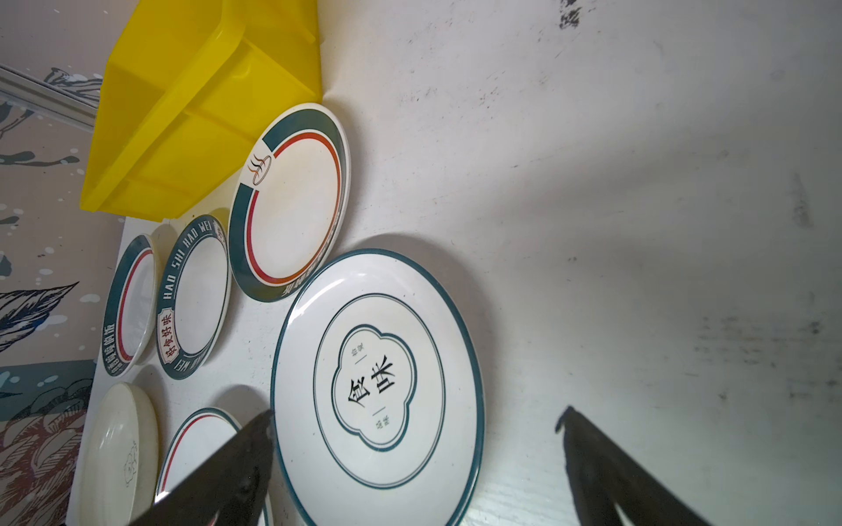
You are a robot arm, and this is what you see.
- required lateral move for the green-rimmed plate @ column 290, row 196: left
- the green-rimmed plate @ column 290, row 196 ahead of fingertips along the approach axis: 23.5 centimetres
